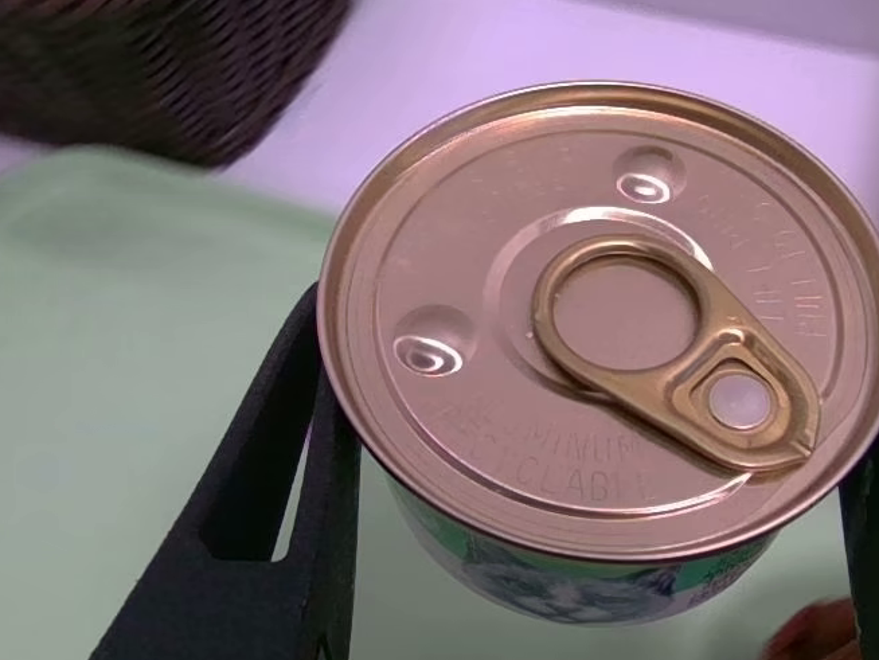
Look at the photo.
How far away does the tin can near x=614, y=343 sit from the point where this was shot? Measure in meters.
0.101 m
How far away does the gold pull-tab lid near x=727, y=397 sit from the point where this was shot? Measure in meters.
0.096 m
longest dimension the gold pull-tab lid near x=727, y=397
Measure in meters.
0.036 m
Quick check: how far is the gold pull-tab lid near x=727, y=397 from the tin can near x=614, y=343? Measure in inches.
0.6 in
